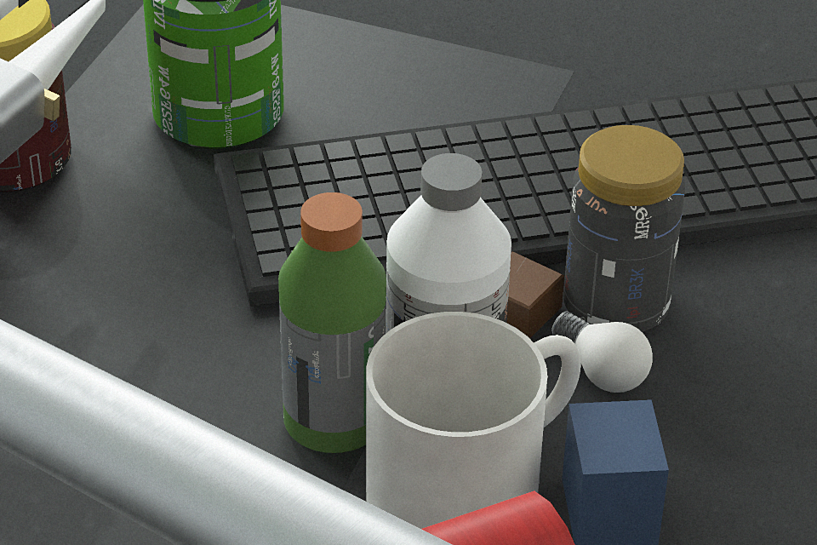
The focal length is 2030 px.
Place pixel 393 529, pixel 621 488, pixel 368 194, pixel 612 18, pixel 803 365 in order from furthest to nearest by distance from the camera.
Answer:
pixel 612 18 → pixel 368 194 → pixel 803 365 → pixel 621 488 → pixel 393 529

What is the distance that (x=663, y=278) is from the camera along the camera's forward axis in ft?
3.647

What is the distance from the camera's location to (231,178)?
121.5 centimetres

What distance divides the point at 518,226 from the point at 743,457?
0.202m

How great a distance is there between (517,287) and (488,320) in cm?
11.4

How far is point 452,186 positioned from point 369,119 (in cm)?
29.8

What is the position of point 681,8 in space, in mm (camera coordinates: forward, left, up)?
(1387, -186, 180)

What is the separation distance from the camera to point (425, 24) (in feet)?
4.488

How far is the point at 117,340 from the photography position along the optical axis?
44.36 inches

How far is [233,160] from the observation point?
122.4cm

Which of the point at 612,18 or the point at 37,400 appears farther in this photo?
the point at 612,18

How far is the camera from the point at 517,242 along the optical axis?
1.174 meters

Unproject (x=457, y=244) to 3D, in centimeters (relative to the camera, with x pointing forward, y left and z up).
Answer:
(100.8, -2.4, 1.4)

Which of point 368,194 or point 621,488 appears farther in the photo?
point 368,194

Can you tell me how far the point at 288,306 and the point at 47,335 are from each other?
184 mm

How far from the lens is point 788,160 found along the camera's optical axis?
4.045ft

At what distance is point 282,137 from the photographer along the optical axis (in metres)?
1.270
